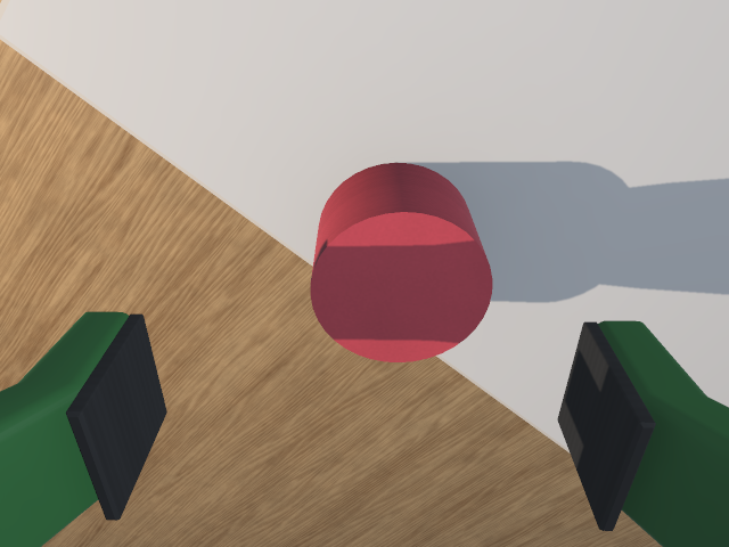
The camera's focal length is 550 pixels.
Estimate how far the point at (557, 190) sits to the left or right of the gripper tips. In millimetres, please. About 47 mm right, I think.
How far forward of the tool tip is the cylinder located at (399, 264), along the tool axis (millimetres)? 24 mm.
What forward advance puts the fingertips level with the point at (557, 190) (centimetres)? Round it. 5 cm or so.
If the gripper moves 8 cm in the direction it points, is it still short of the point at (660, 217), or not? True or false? False.
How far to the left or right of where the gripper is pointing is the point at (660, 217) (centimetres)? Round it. Around 8 cm right.
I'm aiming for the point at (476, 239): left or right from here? Going by the photo, right.
